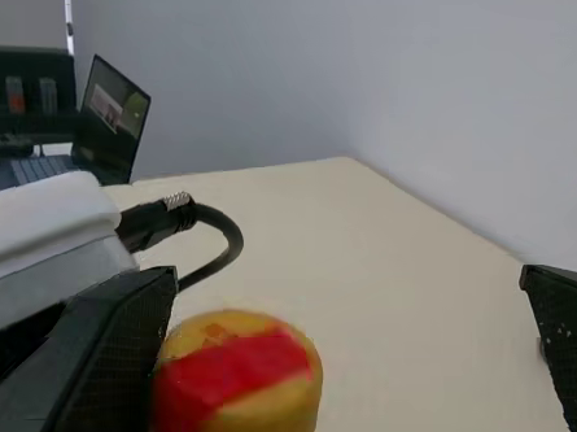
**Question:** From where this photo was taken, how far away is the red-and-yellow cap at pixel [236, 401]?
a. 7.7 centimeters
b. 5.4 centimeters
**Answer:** a.

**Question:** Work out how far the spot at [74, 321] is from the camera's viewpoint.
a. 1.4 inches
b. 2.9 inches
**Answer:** b.

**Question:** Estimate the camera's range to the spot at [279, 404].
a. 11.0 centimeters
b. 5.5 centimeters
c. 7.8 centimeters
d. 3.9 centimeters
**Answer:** c.

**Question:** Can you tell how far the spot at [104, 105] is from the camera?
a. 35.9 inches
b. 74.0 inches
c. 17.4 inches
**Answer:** a.

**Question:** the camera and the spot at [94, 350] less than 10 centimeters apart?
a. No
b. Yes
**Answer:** b.

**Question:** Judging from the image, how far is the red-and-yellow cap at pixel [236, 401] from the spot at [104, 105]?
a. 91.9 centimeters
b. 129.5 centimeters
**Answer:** a.

